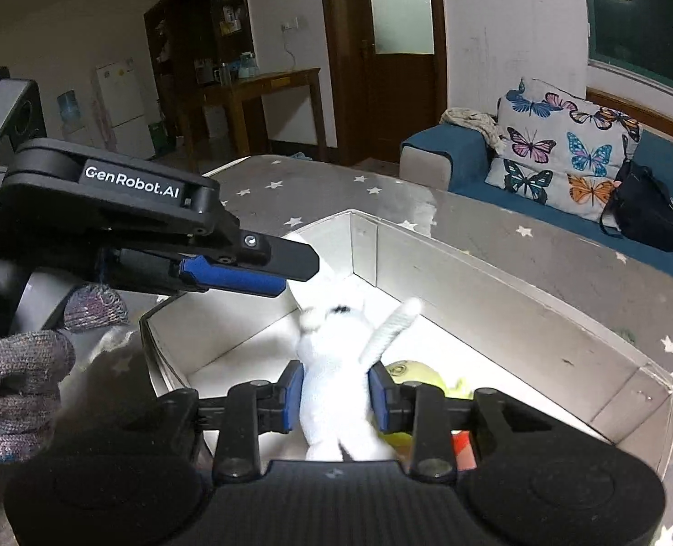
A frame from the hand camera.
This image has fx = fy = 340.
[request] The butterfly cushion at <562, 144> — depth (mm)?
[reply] approximately 1070 mm
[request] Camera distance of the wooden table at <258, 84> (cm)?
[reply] approximately 184.5 cm
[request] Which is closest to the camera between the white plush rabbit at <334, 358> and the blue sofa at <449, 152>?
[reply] the white plush rabbit
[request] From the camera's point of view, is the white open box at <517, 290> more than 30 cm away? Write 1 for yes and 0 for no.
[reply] 0
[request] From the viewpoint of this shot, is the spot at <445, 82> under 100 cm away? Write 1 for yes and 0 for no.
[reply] 0
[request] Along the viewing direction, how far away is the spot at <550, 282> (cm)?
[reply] approximately 29.2 cm
